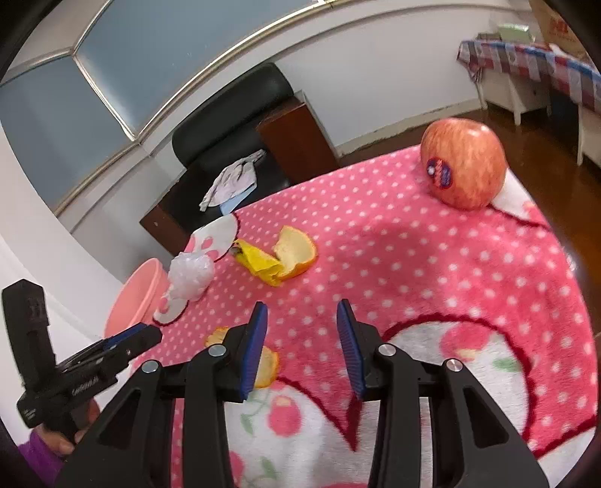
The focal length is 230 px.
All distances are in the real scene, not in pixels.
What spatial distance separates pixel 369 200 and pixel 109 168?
158.3 centimetres

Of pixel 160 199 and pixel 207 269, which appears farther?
pixel 160 199

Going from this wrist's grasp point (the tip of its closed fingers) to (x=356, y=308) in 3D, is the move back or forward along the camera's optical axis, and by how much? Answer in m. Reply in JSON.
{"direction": "forward", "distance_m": 0.039}

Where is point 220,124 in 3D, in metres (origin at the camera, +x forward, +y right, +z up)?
(1.111, -0.457, 0.693)

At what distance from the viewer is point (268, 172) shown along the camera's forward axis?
888mm

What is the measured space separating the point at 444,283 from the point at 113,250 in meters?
1.478

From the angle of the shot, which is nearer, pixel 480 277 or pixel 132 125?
pixel 480 277

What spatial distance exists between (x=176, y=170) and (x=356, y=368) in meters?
1.841

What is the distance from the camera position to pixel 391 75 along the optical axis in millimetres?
1054

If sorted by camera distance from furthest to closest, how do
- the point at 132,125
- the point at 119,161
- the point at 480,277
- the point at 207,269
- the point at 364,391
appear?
the point at 132,125 → the point at 119,161 → the point at 207,269 → the point at 480,277 → the point at 364,391

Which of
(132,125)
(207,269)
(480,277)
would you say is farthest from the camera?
(132,125)

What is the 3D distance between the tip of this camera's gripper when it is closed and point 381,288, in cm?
7.1

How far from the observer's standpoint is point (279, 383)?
0.154m

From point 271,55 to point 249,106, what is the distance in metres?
0.359

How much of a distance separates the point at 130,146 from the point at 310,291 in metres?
1.742

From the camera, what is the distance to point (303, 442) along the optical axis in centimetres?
11.2

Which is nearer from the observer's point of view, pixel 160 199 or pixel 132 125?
pixel 160 199

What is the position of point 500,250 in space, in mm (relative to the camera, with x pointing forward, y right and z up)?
(122, 145, -2)

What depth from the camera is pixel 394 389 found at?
56 mm

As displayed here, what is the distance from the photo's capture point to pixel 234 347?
0.278 ft

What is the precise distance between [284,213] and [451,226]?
8.19 inches

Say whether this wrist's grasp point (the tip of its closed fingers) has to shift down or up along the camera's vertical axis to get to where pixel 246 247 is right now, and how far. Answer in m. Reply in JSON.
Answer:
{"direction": "up", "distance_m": 0.037}

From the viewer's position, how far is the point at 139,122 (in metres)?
1.206

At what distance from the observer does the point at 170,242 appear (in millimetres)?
986

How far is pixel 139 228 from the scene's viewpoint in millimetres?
1220

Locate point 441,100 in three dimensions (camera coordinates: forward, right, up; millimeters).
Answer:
(1110, 939, 990)

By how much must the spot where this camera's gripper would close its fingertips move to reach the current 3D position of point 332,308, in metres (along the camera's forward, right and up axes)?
(0.049, 0.024, -0.012)
